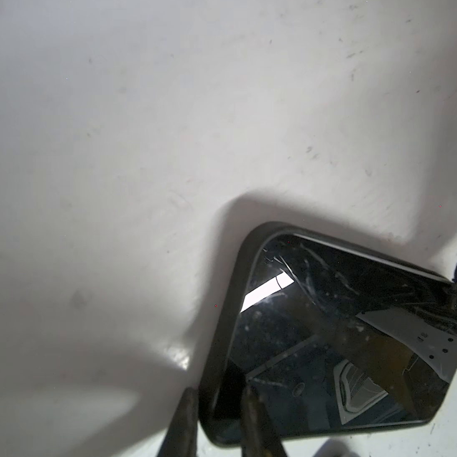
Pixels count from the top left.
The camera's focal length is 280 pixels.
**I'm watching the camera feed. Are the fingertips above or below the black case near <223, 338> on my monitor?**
below

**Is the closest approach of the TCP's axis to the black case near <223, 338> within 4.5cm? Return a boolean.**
true

